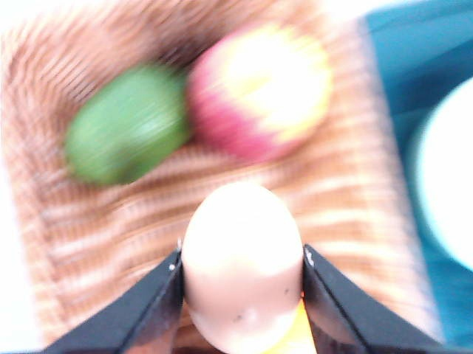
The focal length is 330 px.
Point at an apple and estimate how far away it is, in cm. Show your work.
Position in the image: (260, 85)
Opposite edges: (196, 62), (323, 117)
Span in pixels = √((323 − 196)² + (117 − 62)²) = 138 px
Actual span ≈ 8.0 cm
Distance = focal length × actual span ÷ span in pixels = 330 × 8.0 ÷ 138 = 19.1 cm
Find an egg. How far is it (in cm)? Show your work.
Position in the image: (242, 245)
Opposite edges: (183, 268), (301, 268)
Span in pixels = 301 − 183 = 118 px
Actual span ≈ 3.7 cm
Distance = focal length × actual span ÷ span in pixels = 330 × 3.7 ÷ 118 = 10.3 cm
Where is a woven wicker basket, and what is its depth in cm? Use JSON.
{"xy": [94, 239], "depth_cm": 22.0}
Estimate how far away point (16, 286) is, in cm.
23.0
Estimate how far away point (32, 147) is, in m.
0.19
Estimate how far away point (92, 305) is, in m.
0.21
